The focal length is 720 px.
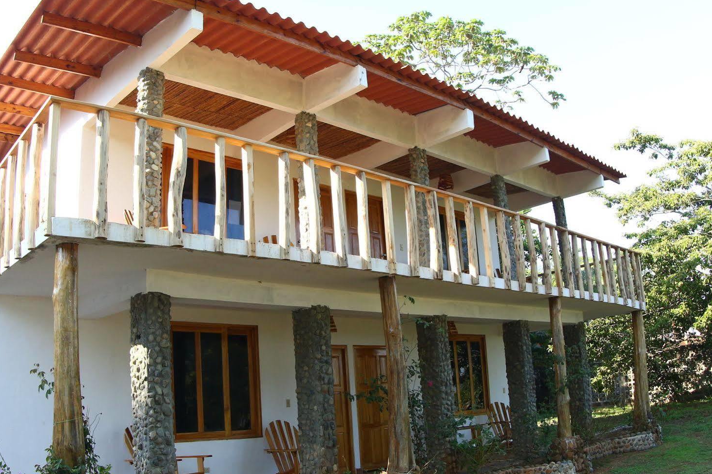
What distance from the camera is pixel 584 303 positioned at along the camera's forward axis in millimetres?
14506

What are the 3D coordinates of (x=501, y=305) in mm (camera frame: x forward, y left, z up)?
(13326, -2695, -1267)

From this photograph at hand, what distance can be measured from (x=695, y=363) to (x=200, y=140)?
1607 centimetres

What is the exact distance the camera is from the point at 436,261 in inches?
392

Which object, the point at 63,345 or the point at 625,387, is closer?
the point at 63,345

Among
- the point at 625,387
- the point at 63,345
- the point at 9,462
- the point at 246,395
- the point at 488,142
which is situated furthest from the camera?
the point at 625,387

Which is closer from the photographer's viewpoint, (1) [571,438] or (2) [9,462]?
(2) [9,462]

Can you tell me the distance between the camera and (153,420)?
752 cm

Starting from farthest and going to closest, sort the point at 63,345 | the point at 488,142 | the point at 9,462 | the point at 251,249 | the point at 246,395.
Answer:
the point at 488,142 > the point at 246,395 > the point at 9,462 > the point at 251,249 > the point at 63,345

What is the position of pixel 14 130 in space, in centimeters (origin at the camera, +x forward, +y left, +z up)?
(1009, 488, 152)

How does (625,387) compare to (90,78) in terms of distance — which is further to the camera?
(625,387)

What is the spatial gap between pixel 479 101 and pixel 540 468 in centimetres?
592

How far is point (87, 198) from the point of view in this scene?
9387 mm

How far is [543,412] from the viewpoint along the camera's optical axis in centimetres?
1262

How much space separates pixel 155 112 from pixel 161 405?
3.24m

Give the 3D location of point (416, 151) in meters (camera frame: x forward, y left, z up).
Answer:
(11.81, -0.99, 1.39)

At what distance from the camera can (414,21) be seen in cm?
2230

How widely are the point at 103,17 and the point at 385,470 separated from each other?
638 centimetres

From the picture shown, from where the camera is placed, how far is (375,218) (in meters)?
13.5

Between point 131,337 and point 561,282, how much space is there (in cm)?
786

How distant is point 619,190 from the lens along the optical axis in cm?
2111

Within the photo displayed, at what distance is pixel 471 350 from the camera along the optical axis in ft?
53.3

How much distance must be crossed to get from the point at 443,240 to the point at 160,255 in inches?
352
